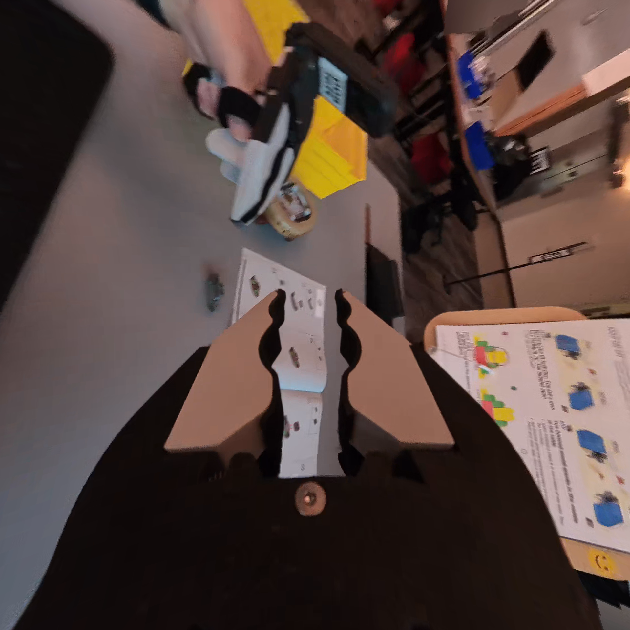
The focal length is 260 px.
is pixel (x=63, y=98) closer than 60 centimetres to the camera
Yes.

